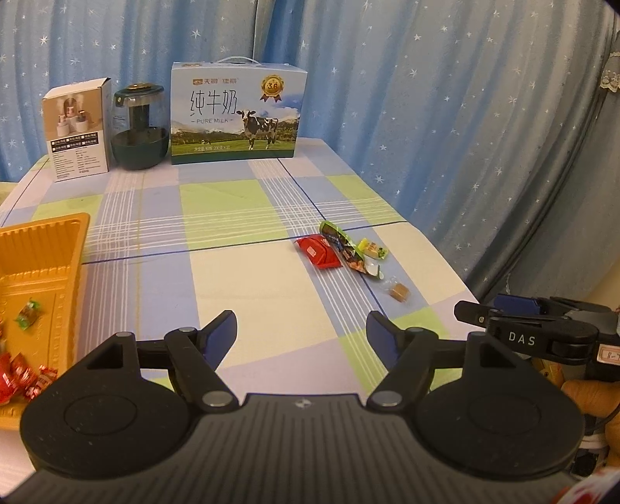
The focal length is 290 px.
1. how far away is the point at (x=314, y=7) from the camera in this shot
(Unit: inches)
About 21.1 in.
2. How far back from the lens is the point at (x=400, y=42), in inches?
About 24.7 in.
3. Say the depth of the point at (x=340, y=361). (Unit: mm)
About 287 mm.
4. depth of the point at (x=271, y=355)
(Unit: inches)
About 11.0 in.
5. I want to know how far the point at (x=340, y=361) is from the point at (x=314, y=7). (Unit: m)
About 0.751 m.
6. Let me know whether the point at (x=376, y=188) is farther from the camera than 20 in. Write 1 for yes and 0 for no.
1
